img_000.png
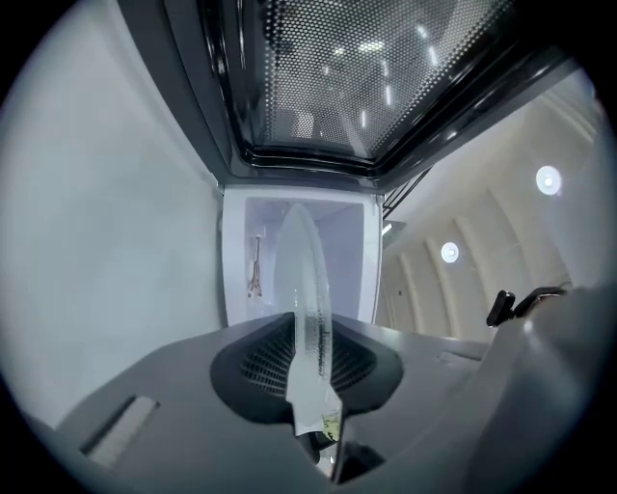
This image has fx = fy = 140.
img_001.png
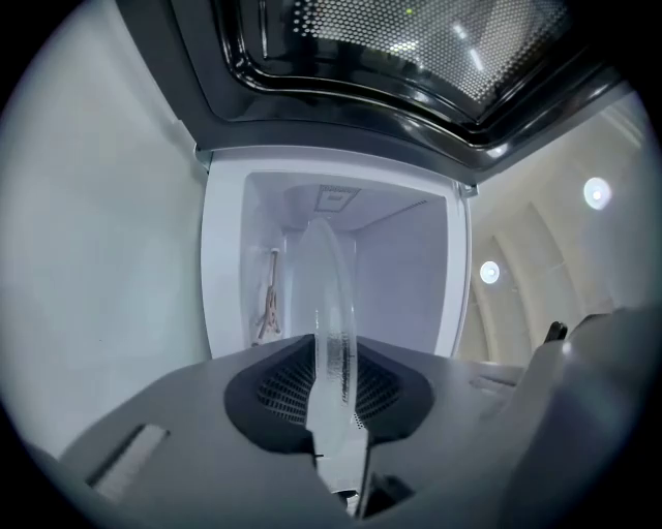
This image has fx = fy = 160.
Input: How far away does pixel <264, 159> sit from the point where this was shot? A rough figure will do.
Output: 0.10 m.
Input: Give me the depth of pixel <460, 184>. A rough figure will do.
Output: 0.12 m.
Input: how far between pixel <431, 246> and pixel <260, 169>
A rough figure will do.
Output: 0.17 m.
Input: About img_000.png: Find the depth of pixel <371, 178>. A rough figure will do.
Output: 0.16 m.
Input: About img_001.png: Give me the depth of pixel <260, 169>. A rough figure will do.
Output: 0.10 m.
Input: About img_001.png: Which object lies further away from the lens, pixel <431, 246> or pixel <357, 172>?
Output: Pixel <431, 246>.
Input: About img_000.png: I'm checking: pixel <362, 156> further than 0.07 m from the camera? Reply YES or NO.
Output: YES.
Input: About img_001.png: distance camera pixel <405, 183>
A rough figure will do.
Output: 0.11 m.
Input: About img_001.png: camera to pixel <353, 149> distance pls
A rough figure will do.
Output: 0.09 m.
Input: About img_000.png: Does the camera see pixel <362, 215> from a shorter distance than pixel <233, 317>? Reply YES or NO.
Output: NO.
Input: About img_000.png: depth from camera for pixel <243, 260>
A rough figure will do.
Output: 0.19 m.
